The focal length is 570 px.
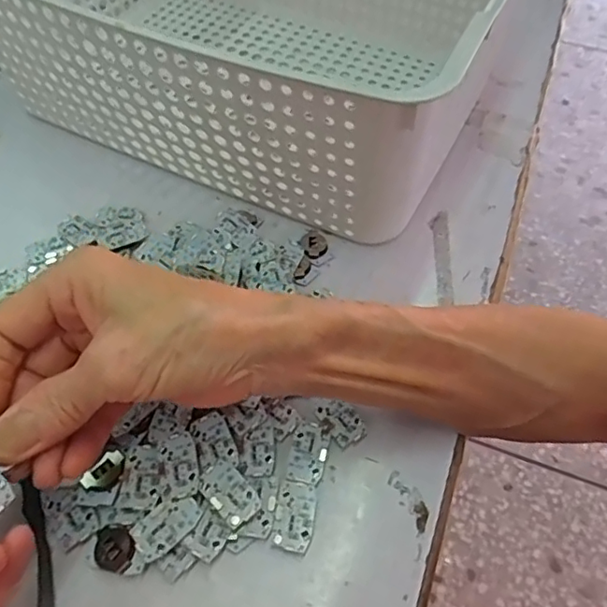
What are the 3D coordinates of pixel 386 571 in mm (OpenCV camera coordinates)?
(37, 118, 260)

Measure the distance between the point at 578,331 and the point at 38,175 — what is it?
0.365 metres

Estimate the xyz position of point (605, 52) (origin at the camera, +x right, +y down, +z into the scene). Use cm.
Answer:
(109.6, -90.9, 198.5)

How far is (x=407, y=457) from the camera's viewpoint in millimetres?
287

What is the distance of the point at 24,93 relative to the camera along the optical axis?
1.350 feet

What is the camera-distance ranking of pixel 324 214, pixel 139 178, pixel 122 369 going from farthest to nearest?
pixel 139 178 → pixel 324 214 → pixel 122 369

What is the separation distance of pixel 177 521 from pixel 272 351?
95mm

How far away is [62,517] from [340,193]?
21.3 cm

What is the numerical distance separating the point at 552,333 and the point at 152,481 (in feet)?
0.665

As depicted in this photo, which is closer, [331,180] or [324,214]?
[331,180]

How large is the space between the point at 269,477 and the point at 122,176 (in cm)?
24.3

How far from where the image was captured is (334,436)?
289 mm

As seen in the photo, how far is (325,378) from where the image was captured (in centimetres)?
24.6

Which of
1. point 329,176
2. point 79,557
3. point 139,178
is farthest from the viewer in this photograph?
point 139,178

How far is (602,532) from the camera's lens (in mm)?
1024

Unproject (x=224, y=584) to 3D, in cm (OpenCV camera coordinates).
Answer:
(-3.4, 12.0, 25.6)

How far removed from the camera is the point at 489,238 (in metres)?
0.367

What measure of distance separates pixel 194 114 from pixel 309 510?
217 mm

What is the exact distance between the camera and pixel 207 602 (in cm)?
25.3

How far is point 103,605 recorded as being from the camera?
25.1 centimetres

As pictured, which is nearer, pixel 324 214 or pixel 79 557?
pixel 79 557

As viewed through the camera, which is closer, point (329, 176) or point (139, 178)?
point (329, 176)

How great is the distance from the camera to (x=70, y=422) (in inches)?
8.75
